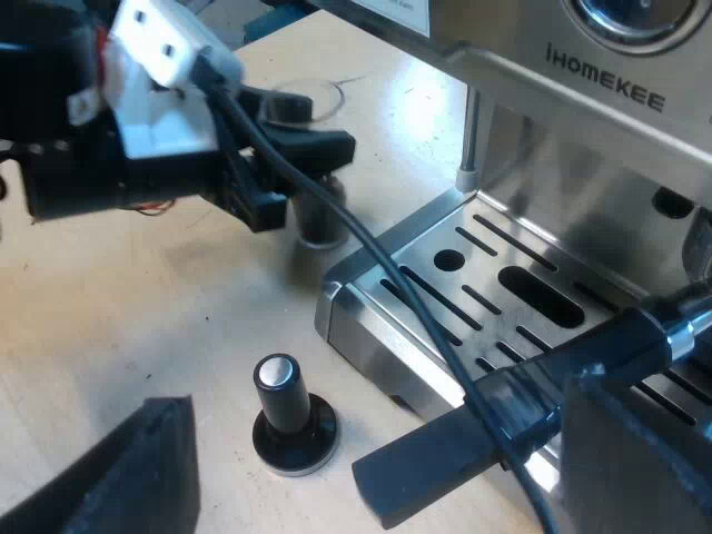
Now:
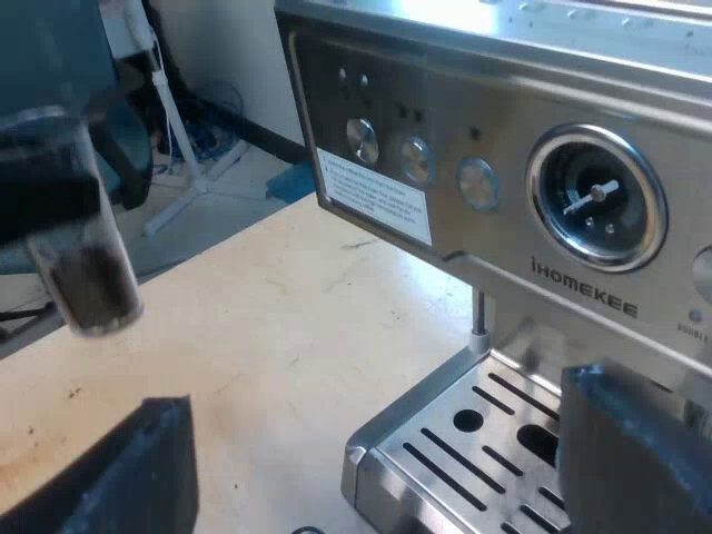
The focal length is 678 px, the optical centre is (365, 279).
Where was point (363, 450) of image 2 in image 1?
[338, 285]
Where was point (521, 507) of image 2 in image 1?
[497, 344]
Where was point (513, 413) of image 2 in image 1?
[496, 254]
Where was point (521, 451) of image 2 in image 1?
[501, 291]
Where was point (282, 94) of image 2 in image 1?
out of view
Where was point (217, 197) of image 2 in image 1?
hidden
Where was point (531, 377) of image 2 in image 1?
[518, 220]
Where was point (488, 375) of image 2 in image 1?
[473, 216]
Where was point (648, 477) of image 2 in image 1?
on the gripper
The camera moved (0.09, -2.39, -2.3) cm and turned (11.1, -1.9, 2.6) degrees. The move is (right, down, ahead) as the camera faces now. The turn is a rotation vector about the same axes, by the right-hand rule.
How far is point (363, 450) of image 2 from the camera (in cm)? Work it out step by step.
In image 1: (338, 285)
Lens distortion: small
Without the rotation = (338, 285) rotated by (-11.1, 1.9, -2.6) degrees = (364, 419)
Parallax in y = 419 − 450 = -31 px
Pixels from centre = 419 − 279 = 140 px
Depth = (focal length × move down − pixels from centre × move ahead) ÷ parallax = (678 × (-2.39) − 140 × (-2.3)) ÷ (-31) = (-1620.42 − (-322)) ÷ (-31) = -1298.42 ÷ (-31) = 41.9 cm
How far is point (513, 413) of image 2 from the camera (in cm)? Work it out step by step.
In image 1: (496, 254)
Lens distortion: small
Without the rotation = (496, 254) rotated by (-11.1, 1.9, -2.6) degrees = (523, 380)
Parallax in y = 380 − 413 = -33 px
Pixels from centre = 380 − 279 = 101 px
Depth = (focal length × move down − pixels from centre × move ahead) ÷ parallax = (678 × (-2.39) − 101 × (-2.3)) ÷ (-33) = (-1620.42 − (-232.3)) ÷ (-33) = -1388.12 ÷ (-33) = 42.1 cm
